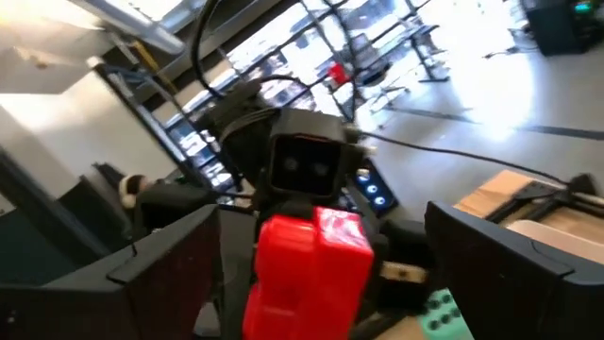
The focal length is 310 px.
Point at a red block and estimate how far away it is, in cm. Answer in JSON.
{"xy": [315, 254], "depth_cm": 10.2}
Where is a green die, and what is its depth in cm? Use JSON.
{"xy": [444, 324], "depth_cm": 44.6}
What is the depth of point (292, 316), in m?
0.106
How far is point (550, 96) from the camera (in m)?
2.490
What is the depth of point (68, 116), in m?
4.007
